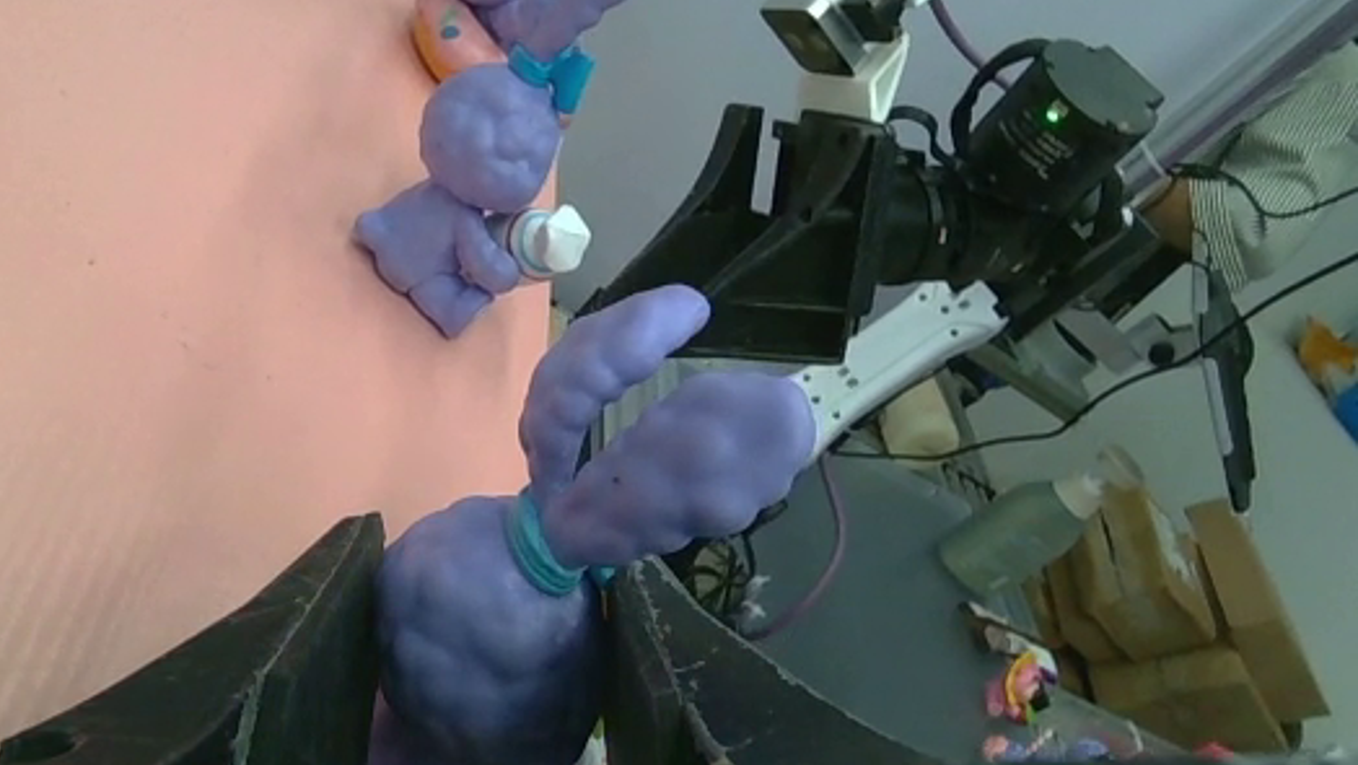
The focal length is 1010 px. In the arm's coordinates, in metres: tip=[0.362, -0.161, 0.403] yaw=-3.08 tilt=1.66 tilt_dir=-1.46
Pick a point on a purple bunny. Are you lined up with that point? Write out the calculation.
Purple bunny: pixel (491, 125)
Spot straight below the gripper: (489, 533)
Gap right in the picture ~ -0.009 m
Gap up in the picture ~ 0.094 m
Picture right, in the arm's axes = (cos(yaw), sin(yaw)) = (cos(-3.08), sin(-3.08)) = (-0.998, -0.062)
Picture up, in the arm's axes = (-sin(yaw), cos(yaw)) = (0.062, -0.998)
Move = gap right * picture right + gap up * picture up = -0.009 * (-0.998, -0.062) + 0.094 * (0.062, -0.998) = (0.015, -0.093) m
New position = tip + move = (0.362, -0.161) + (0.015, -0.093) = (0.377, -0.254) m
Length of the move = sqrt(0.015**2 + (-0.093)**2) = 0.094 m
Lined up (within 0.02 m)? 0.094 >= 0.02, so no
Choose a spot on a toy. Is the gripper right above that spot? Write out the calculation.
Toy: pixel (462, 9)
Spot straight below the gripper: (489, 533)
Gap right in the picture ~ -0.009 m
Gap up in the picture ~ 0.203 m
Picture right, in the arm's axes = (cos(yaw), sin(yaw)) = (cos(-3.08), sin(-3.08)) = (-0.998, -0.062)
Picture up, in the arm's axes = (-sin(yaw), cos(yaw)) = (0.062, -0.998)
Move = gap right * picture right + gap up * picture up = -0.009 * (-0.998, -0.062) + 0.203 * (0.062, -0.998) = (0.022, -0.202) m
New position = tip + move = (0.362, -0.161) + (0.022, -0.202) = (0.384, -0.363) m
Length of the move = sqrt(0.022**2 + (-0.202)**2) = 0.203 m
Lined up (within 0.02 m)? 0.203 >= 0.02, so no
